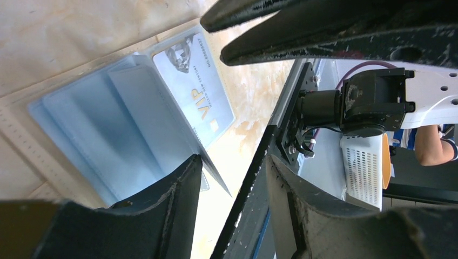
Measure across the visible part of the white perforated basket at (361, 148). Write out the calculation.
Actual span ≈ 11.5 cm
Edge pixels: (345, 172), (381, 172)
Apparent span = 381 - 345 = 36 px
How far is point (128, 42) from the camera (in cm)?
15.1
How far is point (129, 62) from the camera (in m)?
0.149
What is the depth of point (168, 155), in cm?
17.4
